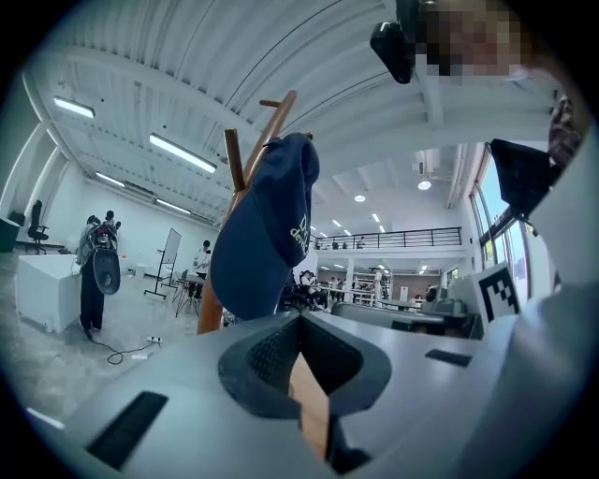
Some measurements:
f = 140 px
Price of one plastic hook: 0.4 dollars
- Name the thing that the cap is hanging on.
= A wooden coat rack
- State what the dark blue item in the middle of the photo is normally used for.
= Wearing on the head
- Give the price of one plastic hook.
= One plastic hook costs 0.4 dollars.
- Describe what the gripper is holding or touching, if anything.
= The gripper appears to have a light brown wooden piece between its jaws.
- Which of the spot at pixel [188, 194] or the rack pole at [245, 179] is the shorter distance from the camera?
= rack pole at [245, 179]
